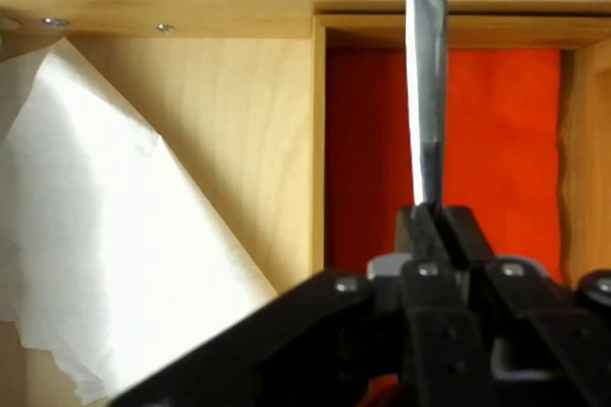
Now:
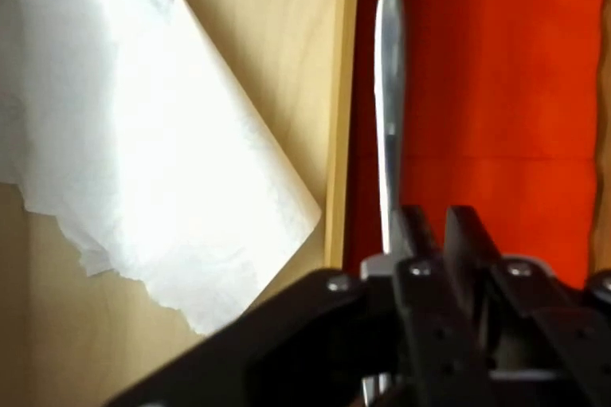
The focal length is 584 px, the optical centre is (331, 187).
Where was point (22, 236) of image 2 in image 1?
[19, 371]
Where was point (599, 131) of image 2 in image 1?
[564, 241]
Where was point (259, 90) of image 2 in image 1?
[240, 219]
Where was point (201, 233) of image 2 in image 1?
hidden
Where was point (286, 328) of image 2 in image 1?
on the gripper
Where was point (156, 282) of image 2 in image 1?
out of view
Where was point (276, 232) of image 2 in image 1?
hidden
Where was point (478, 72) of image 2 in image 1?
[446, 194]
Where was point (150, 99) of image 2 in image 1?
[137, 235]
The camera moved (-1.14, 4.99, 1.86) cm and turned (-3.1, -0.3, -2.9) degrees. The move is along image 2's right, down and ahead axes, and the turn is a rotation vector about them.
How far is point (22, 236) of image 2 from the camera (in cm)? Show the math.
Same point in image 1: (19, 371)
Lens distortion: small
With the camera's turn undone = (19, 371) rotated by (3.1, 0.3, 2.9) degrees = (19, 321)
Parallax in y = 321 − 236 = 85 px
Pixels from centre = 321 − 187 = 134 px
Depth = (focal length × move down − pixels from centre × move ahead) / parallax = (584 × 4.99 − 134 × 1.86) / 85 = (2914.16 − 249.24) / 85 = 2664.92 / 85 = 31.4 cm
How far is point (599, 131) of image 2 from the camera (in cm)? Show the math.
Same point in image 1: (564, 241)
Lens distortion: small
With the camera's turn undone = (564, 241) rotated by (3.1, 0.3, 2.9) degrees = (564, 221)
Parallax in y = 221 − 131 = 90 px
Pixels from centre = 221 − 187 = 34 px
Depth = (focal length × move down − pixels from centre × move ahead) / parallax = (584 × 4.99 − 34 × 1.86) / 90 = (2914.16 − 63.24) / 90 = 2850.92 / 90 = 31.7 cm
